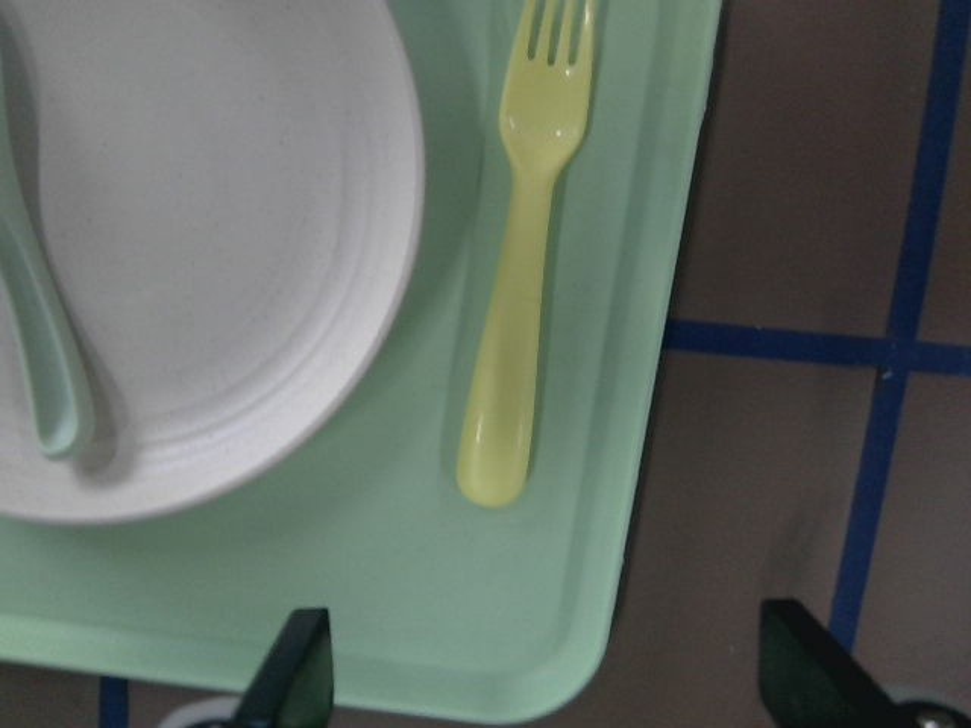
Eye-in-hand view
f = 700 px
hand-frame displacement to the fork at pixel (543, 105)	Right 4 millimeters, then up 129 millimeters, then forward 60 millimeters
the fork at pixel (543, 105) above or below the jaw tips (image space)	Above
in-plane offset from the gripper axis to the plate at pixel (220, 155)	Left 92 millimeters, then up 115 millimeters
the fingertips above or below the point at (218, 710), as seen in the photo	Above
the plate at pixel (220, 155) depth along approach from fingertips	59 millimeters
